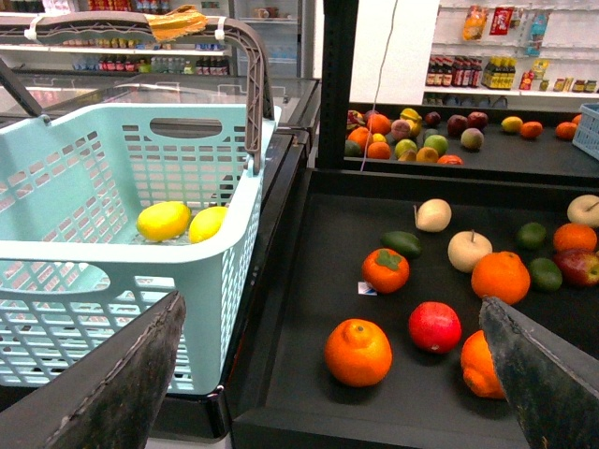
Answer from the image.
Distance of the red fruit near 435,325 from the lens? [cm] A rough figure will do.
56 centimeters

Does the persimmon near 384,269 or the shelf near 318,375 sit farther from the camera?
the persimmon

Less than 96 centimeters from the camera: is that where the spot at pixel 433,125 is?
no

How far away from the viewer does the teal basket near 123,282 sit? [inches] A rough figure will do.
9 inches

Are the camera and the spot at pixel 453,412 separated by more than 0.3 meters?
yes

